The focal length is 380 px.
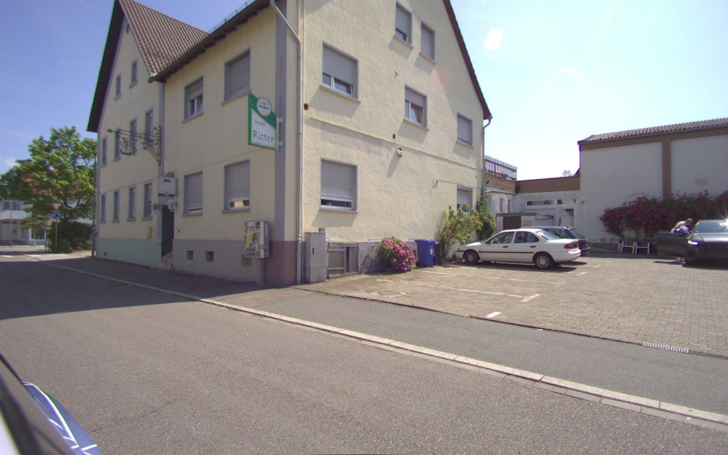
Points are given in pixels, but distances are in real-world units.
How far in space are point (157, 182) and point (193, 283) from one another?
546cm

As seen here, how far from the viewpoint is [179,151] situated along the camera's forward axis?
606 inches

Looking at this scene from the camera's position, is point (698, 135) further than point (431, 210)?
Yes

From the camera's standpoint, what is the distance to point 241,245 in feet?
39.1

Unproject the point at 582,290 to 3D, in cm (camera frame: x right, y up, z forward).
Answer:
(542, -151, 912)

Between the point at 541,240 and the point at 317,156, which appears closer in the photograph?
the point at 317,156

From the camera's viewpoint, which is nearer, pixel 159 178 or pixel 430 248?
pixel 430 248

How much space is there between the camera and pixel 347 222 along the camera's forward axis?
483 inches

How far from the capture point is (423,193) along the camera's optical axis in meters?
15.7

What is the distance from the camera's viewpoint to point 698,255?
13.3 metres

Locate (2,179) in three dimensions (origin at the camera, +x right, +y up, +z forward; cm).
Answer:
(-2875, 365, 3059)

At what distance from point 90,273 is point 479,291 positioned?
50.2 feet

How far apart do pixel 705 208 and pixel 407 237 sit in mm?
14611

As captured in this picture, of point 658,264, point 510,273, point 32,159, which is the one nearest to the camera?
point 510,273

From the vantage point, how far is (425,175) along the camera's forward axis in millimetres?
15915

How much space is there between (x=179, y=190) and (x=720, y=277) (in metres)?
18.3

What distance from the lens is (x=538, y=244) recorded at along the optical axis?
44.0 feet

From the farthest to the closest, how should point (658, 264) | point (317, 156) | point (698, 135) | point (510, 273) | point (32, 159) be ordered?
point (32, 159) → point (698, 135) → point (658, 264) → point (510, 273) → point (317, 156)

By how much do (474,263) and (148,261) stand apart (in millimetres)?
14469

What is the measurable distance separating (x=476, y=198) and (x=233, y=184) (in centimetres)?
1219

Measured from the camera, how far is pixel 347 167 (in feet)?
41.3

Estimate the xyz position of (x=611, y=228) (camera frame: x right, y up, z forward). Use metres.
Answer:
(13.74, -0.11, 20.58)

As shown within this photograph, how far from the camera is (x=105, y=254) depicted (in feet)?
74.5
